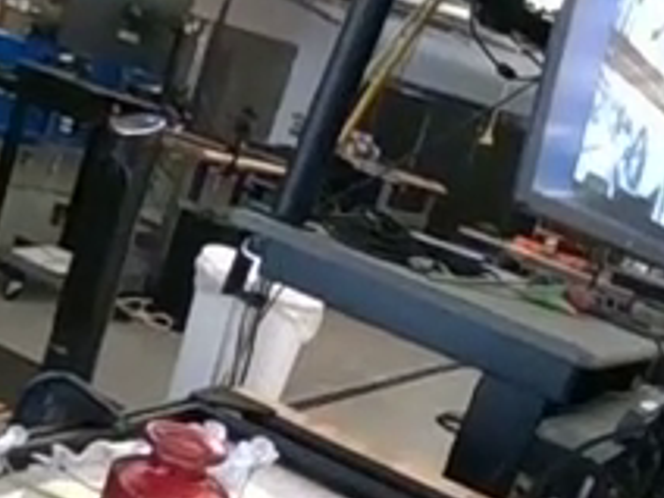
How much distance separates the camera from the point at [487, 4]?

1.281 metres

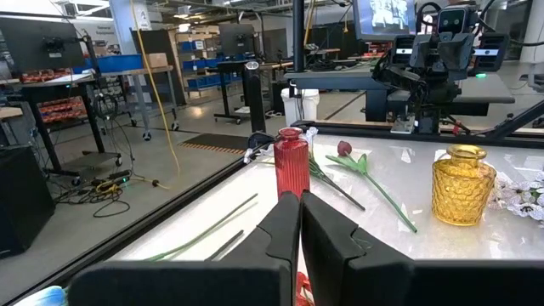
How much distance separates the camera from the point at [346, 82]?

1.041 metres

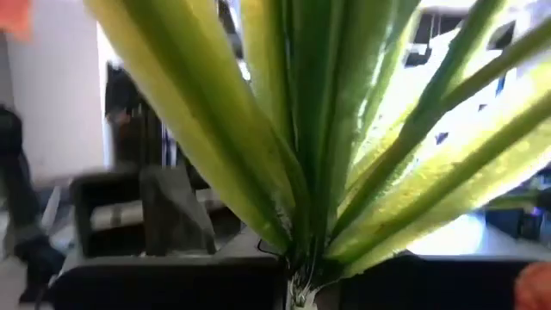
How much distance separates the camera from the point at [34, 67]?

2.429 metres

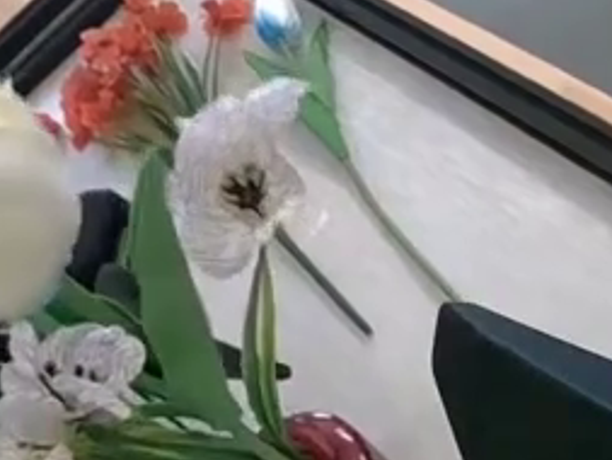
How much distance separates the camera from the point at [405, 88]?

0.504 metres

